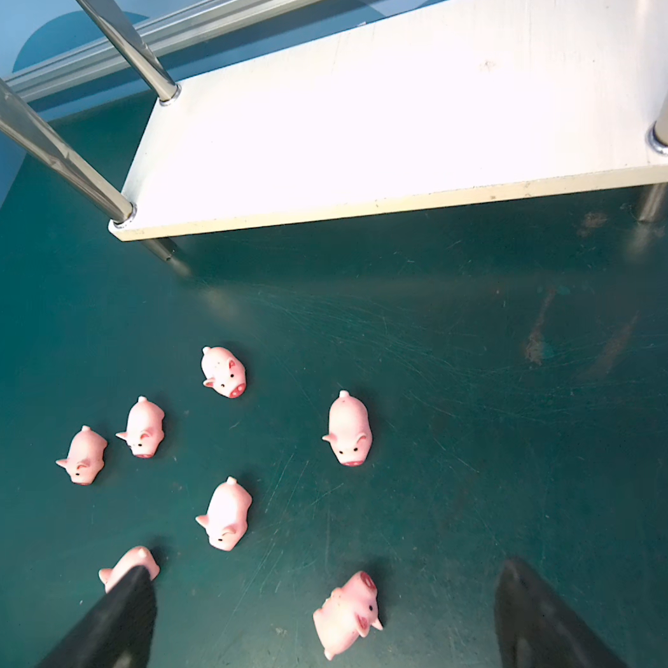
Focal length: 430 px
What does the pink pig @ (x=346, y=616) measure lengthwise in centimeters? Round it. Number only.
4

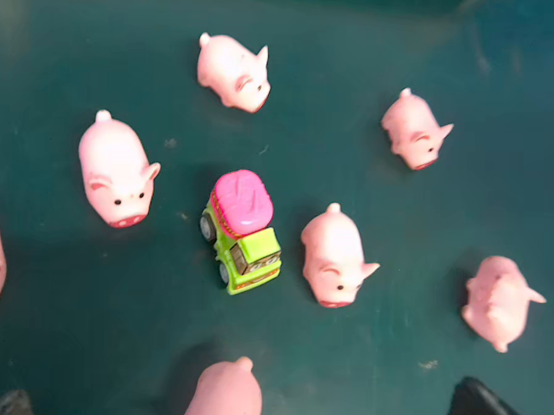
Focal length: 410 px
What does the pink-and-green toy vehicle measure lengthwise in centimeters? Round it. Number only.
5

